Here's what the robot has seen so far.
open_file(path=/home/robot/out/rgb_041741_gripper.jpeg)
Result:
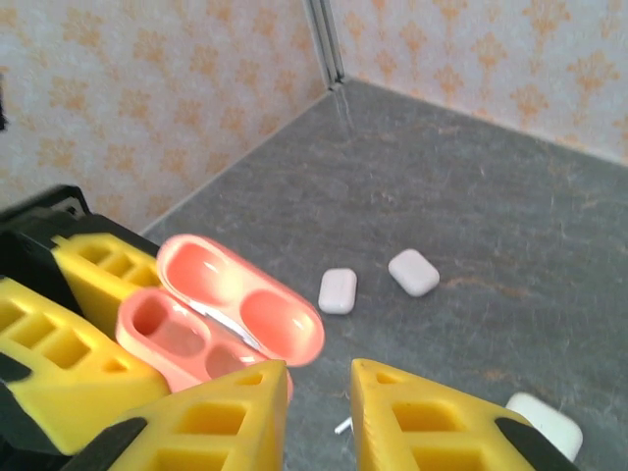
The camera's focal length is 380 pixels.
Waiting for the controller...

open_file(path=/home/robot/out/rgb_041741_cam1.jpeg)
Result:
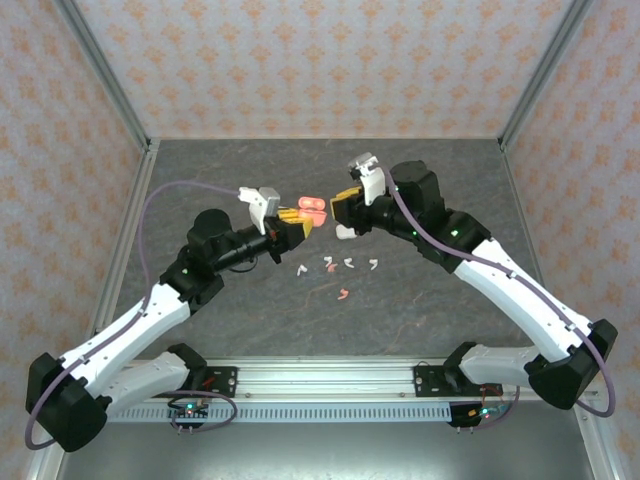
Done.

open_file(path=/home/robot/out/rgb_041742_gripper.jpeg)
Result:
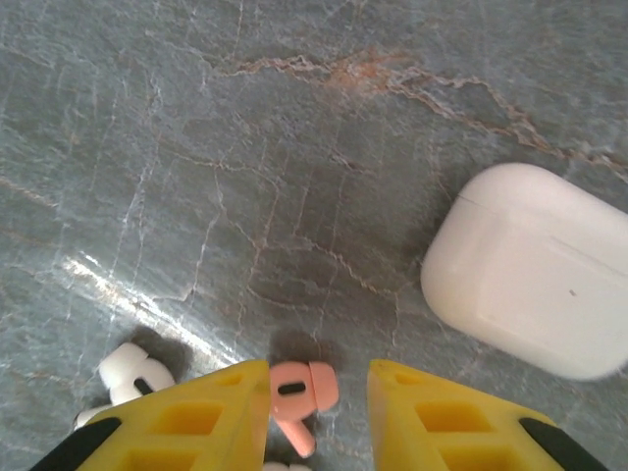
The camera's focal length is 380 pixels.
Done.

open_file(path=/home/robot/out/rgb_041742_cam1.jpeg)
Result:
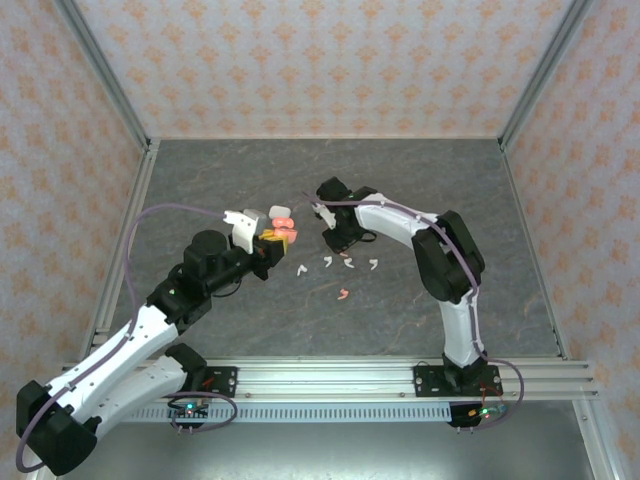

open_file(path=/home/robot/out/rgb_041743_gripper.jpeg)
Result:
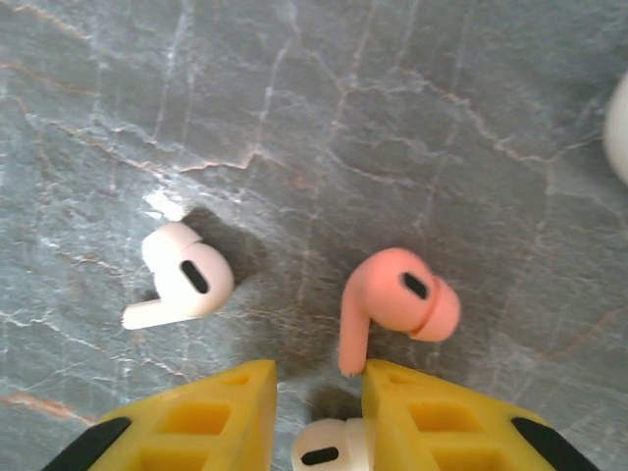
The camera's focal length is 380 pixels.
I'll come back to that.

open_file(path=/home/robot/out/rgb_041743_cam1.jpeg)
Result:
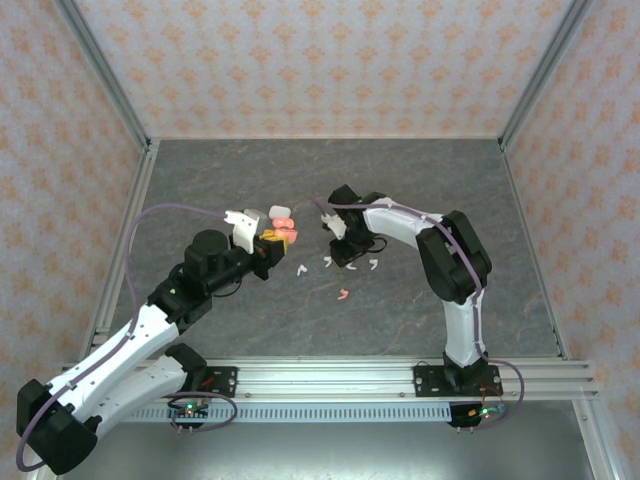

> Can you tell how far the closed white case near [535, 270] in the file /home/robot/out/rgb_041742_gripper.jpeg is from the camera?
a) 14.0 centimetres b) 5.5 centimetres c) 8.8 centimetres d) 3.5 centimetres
c
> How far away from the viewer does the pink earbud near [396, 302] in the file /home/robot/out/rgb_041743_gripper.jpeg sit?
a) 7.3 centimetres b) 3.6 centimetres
a
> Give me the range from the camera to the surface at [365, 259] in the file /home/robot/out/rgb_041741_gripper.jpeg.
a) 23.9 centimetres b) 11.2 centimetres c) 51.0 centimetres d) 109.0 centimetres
c
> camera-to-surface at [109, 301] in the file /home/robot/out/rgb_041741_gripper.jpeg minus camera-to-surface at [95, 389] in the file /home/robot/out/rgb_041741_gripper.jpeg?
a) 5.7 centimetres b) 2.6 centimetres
b
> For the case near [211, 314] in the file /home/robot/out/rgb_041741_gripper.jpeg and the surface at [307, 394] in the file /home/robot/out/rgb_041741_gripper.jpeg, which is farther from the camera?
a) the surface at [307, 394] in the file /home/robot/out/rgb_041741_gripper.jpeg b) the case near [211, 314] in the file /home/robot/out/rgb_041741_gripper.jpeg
a
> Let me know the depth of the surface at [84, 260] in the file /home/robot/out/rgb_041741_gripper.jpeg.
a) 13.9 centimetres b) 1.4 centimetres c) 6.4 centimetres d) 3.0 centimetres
a
